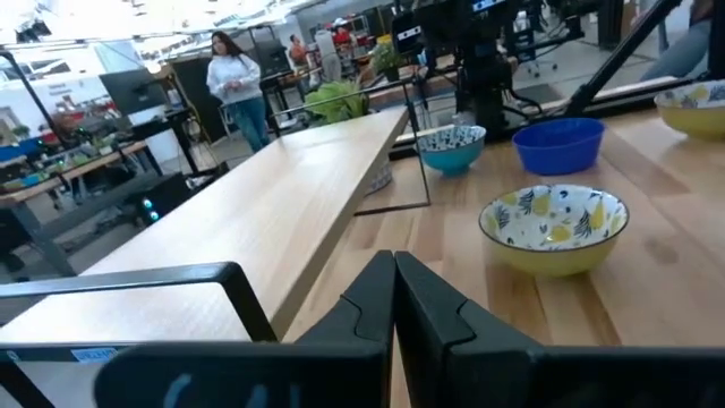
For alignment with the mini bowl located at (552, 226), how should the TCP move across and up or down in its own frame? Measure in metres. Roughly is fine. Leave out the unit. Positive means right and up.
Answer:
0.18, -0.09
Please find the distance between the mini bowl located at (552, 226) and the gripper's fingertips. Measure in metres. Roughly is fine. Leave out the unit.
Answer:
0.31
